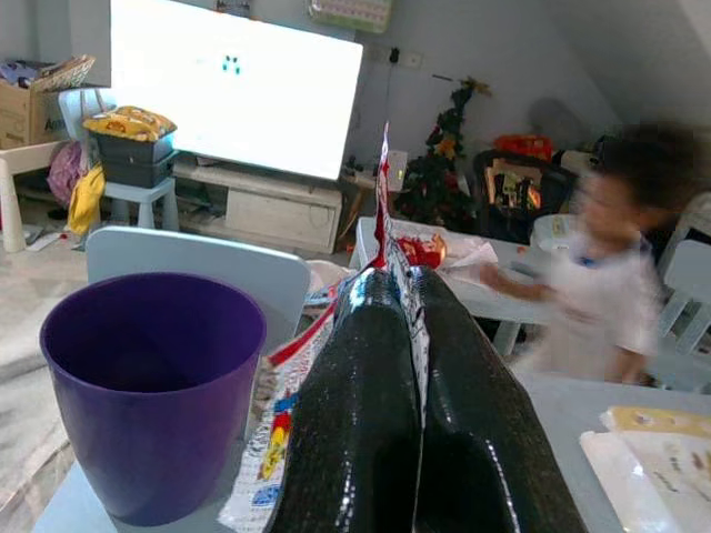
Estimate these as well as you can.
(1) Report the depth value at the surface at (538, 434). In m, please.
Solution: 0.061 metres.
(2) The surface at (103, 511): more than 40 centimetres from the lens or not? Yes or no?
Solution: Yes.
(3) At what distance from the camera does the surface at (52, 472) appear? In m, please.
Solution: 0.998 metres.
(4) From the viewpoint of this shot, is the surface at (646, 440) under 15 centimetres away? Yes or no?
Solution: No.
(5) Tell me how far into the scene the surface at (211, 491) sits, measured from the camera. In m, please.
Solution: 0.726 metres.
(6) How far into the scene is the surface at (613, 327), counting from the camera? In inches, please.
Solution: 41.5 inches.
